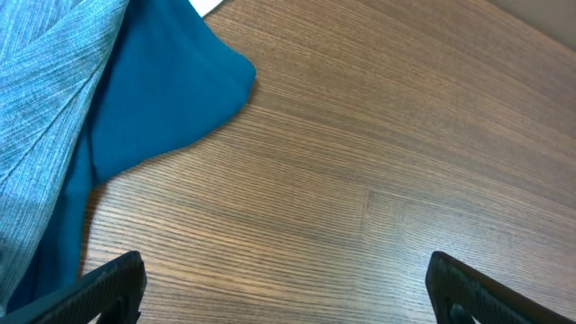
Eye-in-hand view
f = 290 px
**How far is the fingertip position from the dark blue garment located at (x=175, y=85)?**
15.7 centimetres in a straight line.

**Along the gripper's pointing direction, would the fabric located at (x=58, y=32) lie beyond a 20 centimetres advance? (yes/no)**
no

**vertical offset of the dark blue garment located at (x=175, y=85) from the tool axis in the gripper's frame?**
Shift 3.1 centimetres up.

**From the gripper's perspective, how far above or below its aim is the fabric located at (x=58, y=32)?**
Estimate: 6.6 centimetres up.

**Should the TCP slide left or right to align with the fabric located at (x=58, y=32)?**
The fabric located at (x=58, y=32)? left.

